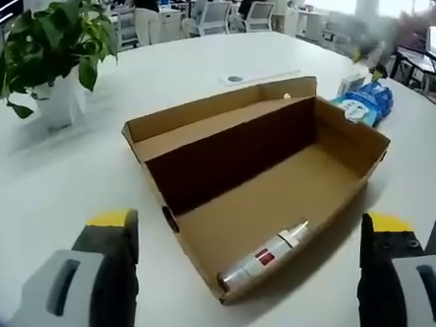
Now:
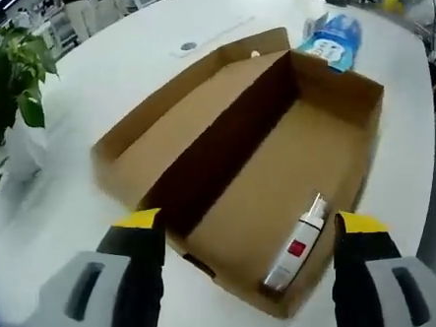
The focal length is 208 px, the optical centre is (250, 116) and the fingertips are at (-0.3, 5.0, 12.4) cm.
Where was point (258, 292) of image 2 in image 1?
[218, 283]
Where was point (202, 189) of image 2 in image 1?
[203, 184]
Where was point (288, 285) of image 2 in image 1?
[243, 285]
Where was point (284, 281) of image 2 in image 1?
[242, 281]
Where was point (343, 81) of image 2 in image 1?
[355, 131]
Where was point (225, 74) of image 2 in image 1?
[257, 105]
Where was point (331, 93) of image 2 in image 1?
[343, 141]
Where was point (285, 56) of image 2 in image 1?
[310, 100]
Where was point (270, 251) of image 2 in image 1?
[241, 255]
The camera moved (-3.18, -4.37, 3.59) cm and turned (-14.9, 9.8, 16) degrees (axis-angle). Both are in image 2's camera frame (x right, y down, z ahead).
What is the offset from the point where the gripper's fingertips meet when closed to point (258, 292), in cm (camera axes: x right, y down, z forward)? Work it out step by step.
Same point in image 1: (218, 283)
Lens distortion: too large to triangulate
Depth by eye ≈ 15.0 cm
Right of the camera ≈ 0.8 cm
Down from the camera ≈ 17.2 cm
From the fingertips = (right, down, depth) − fingertips = (0.8, 17.2, 15.0) − (-0.3, 5.0, 12.4) = (1.1, 12.2, 2.6) cm
Would the fingertips close on that exact spot? no
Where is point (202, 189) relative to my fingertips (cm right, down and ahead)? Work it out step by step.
Same point in image 1: (203, 184)
Lens distortion: small
Corrected for the turn = (203, 184) rotated by (14.9, -9.8, -16) degrees = (181, 145)
Disparity in y = 145 − 189 = -44 px
Pixels from centre = 145 − 116 = 29 px
Depth = (focal length × move down − pixels from centre × move ahead) ÷ disparity = (208 × (-4.37) − 29 × 3.59) ÷ (-44) = (-908.96 − 104.11) ÷ (-44) = -1013.07 ÷ (-44) = 23.0 cm
Right of the camera ≈ -5.7 cm
Down from the camera ≈ 8.6 cm
From the fingertips = (right, down, depth) − fingertips = (-5.7, 8.6, 23.0) − (-0.3, 5.0, 12.4) = (-5.4, 3.6, 10.6) cm
Would the fingertips close on that exact spot? no
